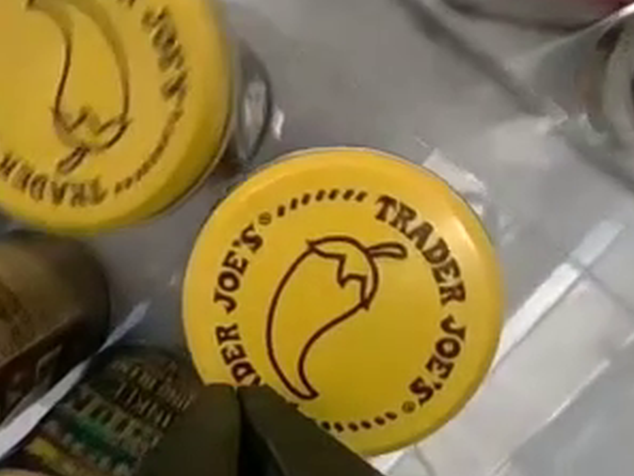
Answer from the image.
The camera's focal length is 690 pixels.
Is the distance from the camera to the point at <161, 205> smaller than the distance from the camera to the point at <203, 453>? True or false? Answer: false
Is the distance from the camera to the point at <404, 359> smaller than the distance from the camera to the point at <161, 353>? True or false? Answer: true
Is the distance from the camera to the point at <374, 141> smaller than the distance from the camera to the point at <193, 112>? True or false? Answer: false
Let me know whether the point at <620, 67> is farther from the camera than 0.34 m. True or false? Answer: false
